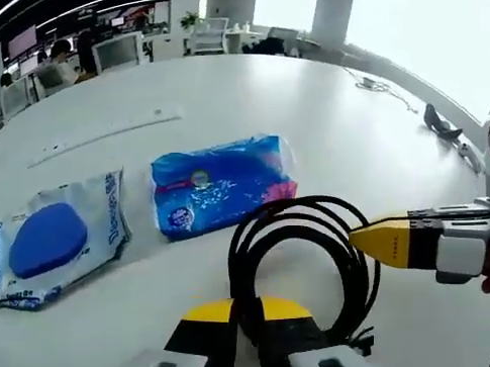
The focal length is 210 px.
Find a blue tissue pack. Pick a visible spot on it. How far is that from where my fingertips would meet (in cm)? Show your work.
Where the fingertips would meet: at (235, 290), depth ≈ 12.4 cm
Blue tissue pack: at (206, 188), depth ≈ 19.8 cm
Ahead = object depth - fingertip depth = 19.8 - 12.4 = 7.4 cm
Right of the fingertips ≈ -2.8 cm
Down from the fingertips ≈ -6.8 cm
Straight-line distance = sqrt(ahead^2 + right^2 + down^2) = sqrt(7.4^2 + (-2.8)^2 + (-6.8)^2) = 10.4 cm
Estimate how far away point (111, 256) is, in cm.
14.2
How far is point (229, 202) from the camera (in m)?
0.193
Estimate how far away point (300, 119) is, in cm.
33.4
